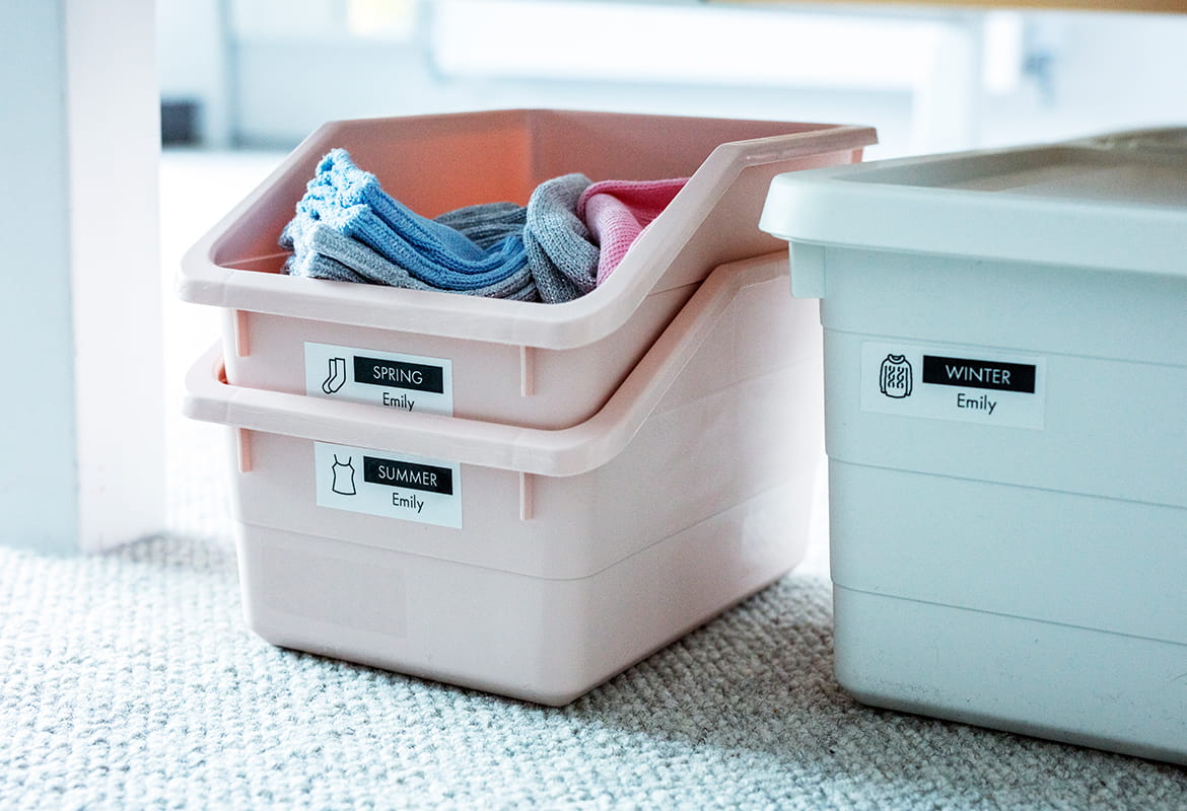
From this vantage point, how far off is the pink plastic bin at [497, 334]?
905 mm.
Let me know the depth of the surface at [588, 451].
907 mm.
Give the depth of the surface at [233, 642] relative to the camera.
1034 mm.
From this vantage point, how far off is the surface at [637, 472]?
966 mm.
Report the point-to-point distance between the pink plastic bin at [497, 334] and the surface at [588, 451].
66 mm.
